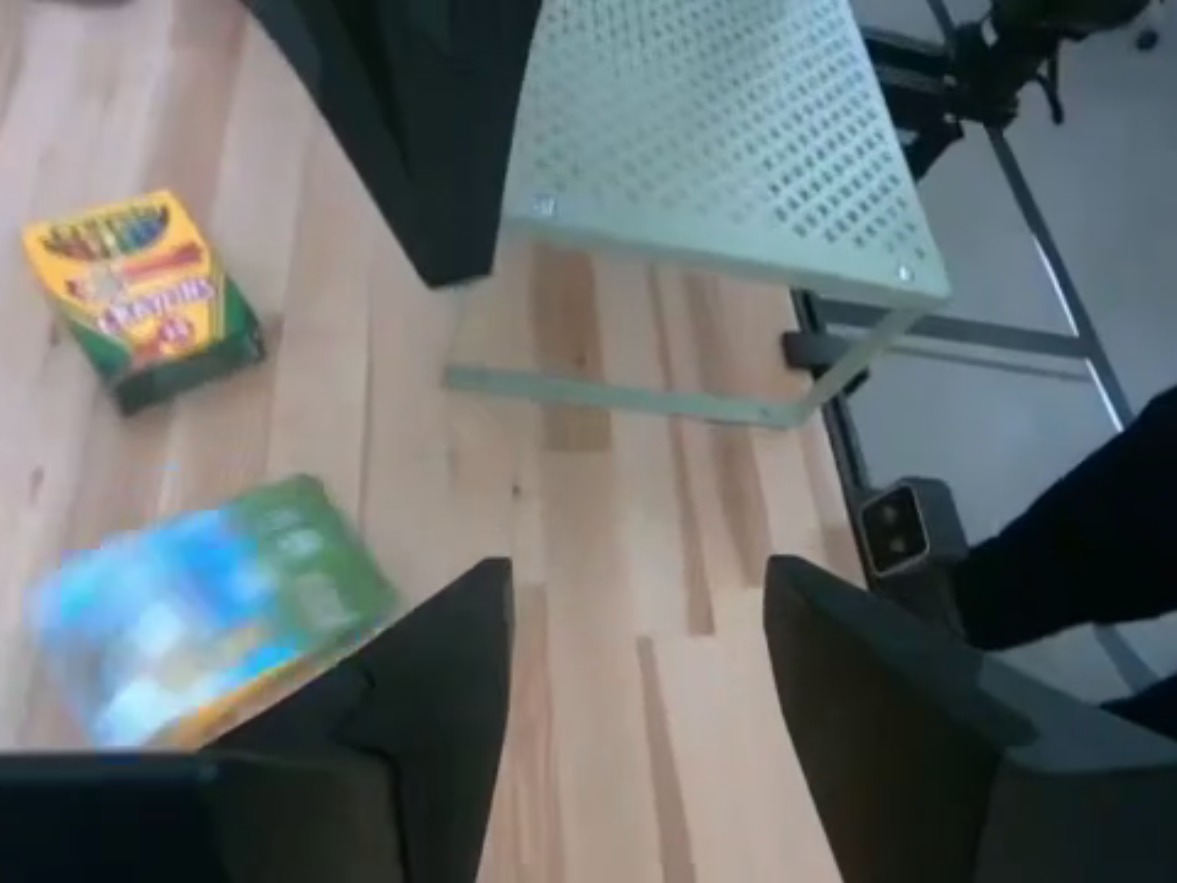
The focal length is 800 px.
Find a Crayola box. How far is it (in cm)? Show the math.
Position in the image: (143, 293)
Edge pixels: (92, 212), (198, 380)
Size in the image = √((198 − 92)² + (380 − 212)²) = 199 px
Physical size ≈ 9.9 cm
Depth = focal length × physical size / size in the image = 800 × 9.9 / 199 = 39.8 cm
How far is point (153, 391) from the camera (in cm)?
36.8
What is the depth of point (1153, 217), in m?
2.332
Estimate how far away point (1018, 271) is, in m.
2.011
